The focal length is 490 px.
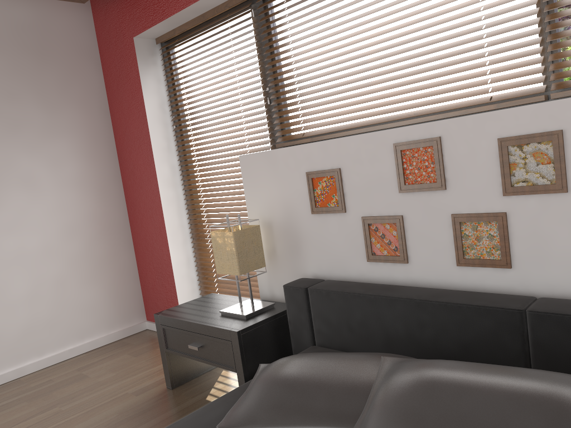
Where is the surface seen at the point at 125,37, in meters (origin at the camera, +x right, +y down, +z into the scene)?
(-1.10, -1.21, 3.39)

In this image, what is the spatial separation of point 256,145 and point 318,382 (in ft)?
5.54

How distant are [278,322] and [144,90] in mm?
1931

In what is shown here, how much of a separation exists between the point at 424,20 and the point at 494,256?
1.07m

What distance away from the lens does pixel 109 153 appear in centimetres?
370

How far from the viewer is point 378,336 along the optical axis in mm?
1965

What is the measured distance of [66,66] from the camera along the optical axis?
3493 millimetres

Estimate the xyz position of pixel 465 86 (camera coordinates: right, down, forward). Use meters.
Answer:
(0.74, -0.52, 2.02)

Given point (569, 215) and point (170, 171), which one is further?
point (170, 171)

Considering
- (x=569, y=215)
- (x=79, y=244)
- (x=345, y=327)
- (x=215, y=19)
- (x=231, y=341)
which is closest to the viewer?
(x=569, y=215)

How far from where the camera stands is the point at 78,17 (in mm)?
3570

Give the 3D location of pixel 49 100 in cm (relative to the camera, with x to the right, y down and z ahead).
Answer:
(-163, -79, 340)

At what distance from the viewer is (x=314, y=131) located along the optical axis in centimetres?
263

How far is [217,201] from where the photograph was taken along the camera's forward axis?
10.8 ft

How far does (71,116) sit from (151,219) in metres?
0.92

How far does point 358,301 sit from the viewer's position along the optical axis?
6.58ft

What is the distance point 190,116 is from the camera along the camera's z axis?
11.3 feet

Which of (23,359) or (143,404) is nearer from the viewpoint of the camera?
(143,404)

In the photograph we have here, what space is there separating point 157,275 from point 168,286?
140 mm

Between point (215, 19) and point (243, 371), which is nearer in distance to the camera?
point (243, 371)

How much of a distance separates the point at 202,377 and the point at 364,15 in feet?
6.84

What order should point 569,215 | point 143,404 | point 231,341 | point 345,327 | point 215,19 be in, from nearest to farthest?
1. point 569,215
2. point 345,327
3. point 231,341
4. point 143,404
5. point 215,19

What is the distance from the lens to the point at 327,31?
2.52 meters
